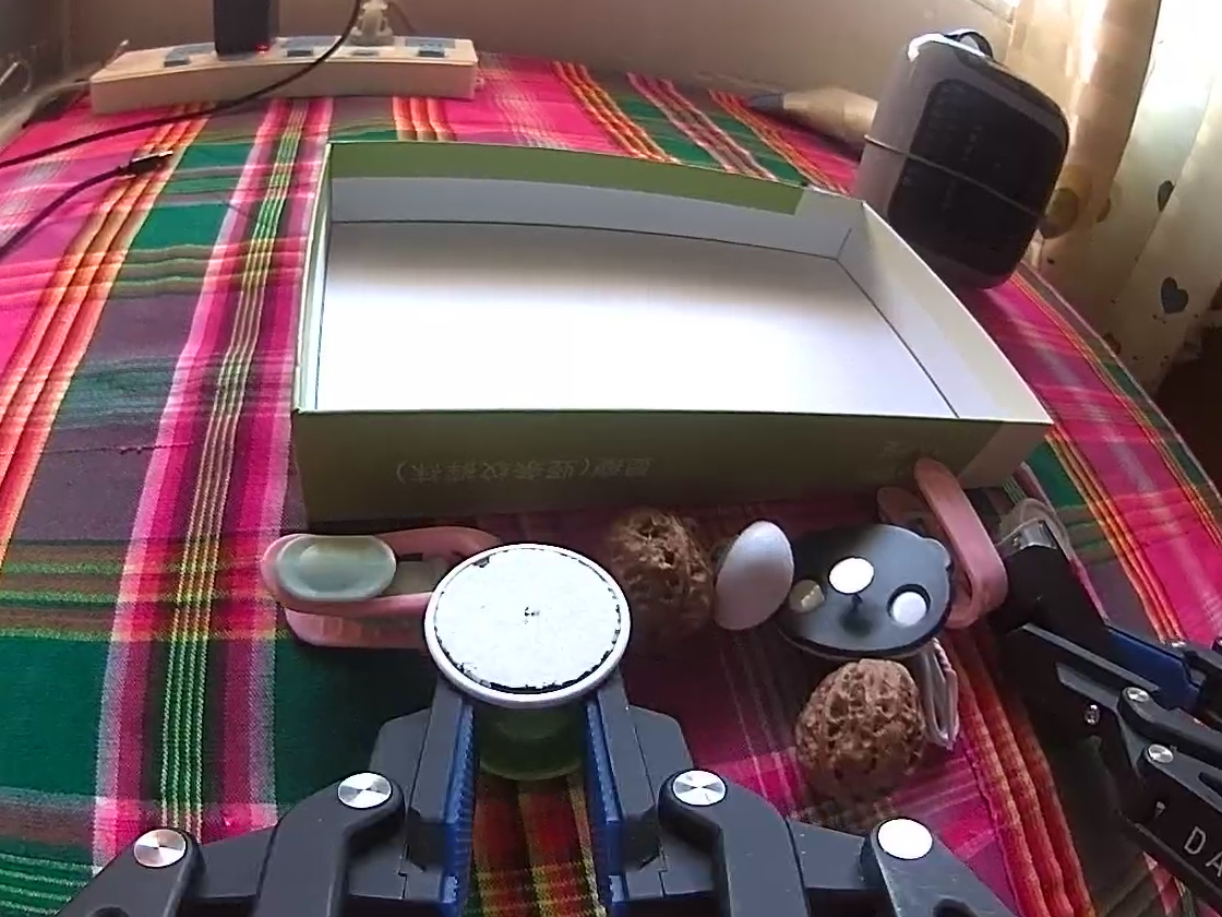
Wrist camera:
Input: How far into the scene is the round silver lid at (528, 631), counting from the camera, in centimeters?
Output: The round silver lid at (528, 631) sits about 10.9 cm away.
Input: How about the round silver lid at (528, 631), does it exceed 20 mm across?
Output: Yes
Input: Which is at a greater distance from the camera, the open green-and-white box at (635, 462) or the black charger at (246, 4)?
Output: The black charger is farther.
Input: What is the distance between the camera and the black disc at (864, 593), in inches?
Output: I'd estimate 5.6 in.
